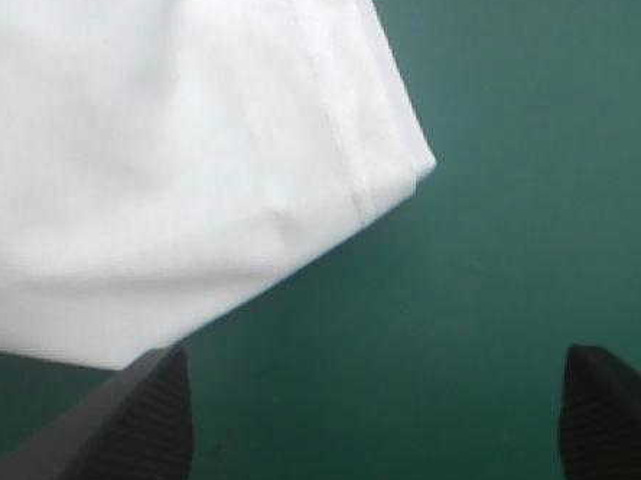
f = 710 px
**Question:** Give the depth of point 625,240 relative to the camera.
A) 259 millimetres
B) 432 millimetres
**Answer:** A

**Question:** What's the straight distance from point 451,55 over to point 455,218?
A) 31 millimetres
B) 109 millimetres
C) 58 millimetres
**Answer:** C

**Question:** What is the distance between the camera and point 455,218?
A) 2592 millimetres
B) 253 millimetres
C) 1194 millimetres
D) 550 millimetres
**Answer:** B

**Question:** Next, the distance between point 517,85 and point 625,240.
A) 301 millimetres
B) 71 millimetres
C) 34 millimetres
D) 146 millimetres
**Answer:** B

**Question:** For this image, determine the depth of point 451,55.
A) 167 millimetres
B) 77 millimetres
C) 246 millimetres
D) 113 millimetres
**Answer:** C

**Question:** Give me the depth of point 517,85.
A) 249 millimetres
B) 507 millimetres
**Answer:** A

**Question:** From point 57,412, how far is point 555,342?
A) 176 millimetres
B) 87 millimetres
**Answer:** A

